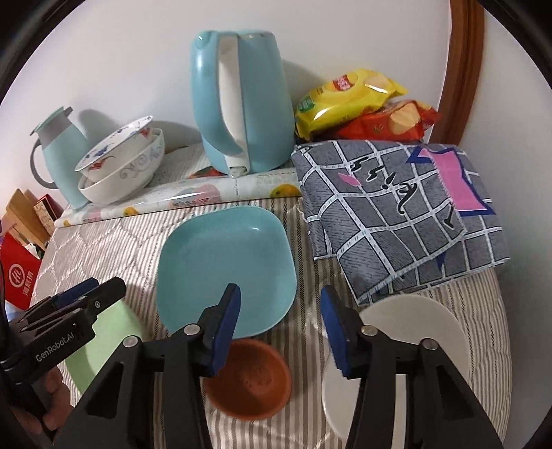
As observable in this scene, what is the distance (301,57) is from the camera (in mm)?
274

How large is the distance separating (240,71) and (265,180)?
5.49 inches

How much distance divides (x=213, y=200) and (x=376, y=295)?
8.72 inches

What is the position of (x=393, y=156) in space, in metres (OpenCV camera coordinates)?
(0.128, -0.090, 0.205)

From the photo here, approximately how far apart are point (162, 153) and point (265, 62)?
0.233 metres

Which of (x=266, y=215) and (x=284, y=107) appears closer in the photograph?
(x=266, y=215)

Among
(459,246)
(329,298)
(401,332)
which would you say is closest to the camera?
(329,298)

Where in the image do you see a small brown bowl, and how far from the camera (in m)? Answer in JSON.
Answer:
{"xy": [252, 380], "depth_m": 0.153}

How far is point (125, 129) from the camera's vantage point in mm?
324

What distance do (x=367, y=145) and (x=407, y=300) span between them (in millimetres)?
173

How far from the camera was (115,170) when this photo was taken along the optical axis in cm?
24.9

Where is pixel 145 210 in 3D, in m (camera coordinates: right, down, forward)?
(-0.206, -0.038, 0.277)

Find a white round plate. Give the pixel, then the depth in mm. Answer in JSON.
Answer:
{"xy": [431, 332], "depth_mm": 127}

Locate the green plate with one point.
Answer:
[107,345]

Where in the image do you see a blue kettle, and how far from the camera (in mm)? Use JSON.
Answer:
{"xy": [242, 100], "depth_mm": 210}

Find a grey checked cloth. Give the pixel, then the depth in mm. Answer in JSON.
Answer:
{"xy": [397, 207], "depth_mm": 201}

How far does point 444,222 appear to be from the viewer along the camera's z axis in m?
0.191

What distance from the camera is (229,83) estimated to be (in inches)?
7.43

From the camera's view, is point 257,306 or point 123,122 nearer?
point 257,306

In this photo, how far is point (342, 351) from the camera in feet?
0.232

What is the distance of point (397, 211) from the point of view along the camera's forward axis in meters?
0.198

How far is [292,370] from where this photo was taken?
162mm
